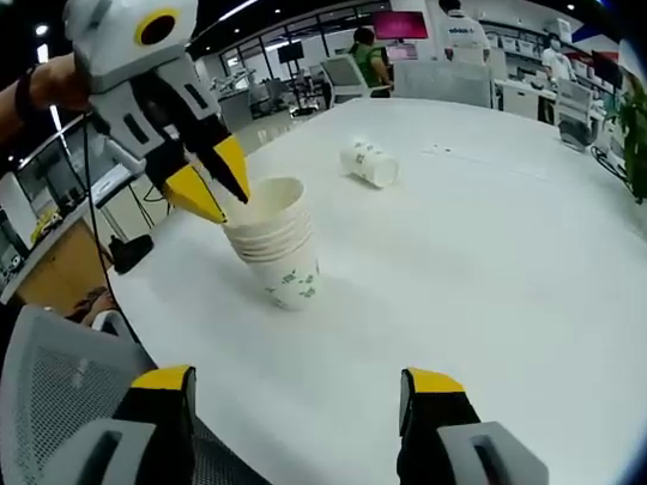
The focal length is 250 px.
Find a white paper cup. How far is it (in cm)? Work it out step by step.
Location: (290, 279)
Opposite edges: (265, 290), (318, 268)
Size in the image = √((318 − 265)² + (290 − 268)²) = 57 px
Actual size ≈ 5.3 cm
Depth = focal length × actual size ÷ size in the image = 250 × 5.3 ÷ 57 = 23.2 cm
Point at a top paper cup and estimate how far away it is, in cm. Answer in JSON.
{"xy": [277, 199], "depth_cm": 22.4}
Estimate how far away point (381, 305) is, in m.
0.231
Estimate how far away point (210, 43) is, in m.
3.937
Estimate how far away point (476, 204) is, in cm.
29.9
